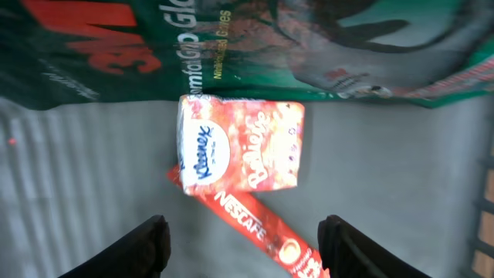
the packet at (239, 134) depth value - 14 centimeters.
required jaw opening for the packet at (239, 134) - 7 centimeters.
